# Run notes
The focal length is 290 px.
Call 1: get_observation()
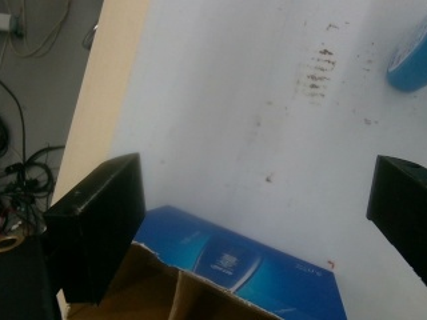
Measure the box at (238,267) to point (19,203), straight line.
137.9 cm.
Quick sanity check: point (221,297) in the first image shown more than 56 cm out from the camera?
No.
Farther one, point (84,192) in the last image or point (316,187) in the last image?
Point (316,187) in the last image.
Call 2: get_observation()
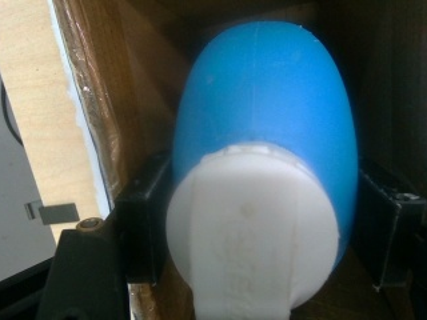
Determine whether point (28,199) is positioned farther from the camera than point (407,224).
Yes.
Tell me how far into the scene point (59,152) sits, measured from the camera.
29.9 cm.
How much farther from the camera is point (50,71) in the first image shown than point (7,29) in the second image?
99.4 cm.
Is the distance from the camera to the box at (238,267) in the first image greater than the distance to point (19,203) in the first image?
No.
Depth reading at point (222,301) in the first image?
38.6 cm.
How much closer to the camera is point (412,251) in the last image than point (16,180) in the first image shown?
126.5 cm.
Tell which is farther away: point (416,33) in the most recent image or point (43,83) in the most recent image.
Point (43,83) in the most recent image.
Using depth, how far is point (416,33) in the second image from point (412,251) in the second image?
6.9 cm.
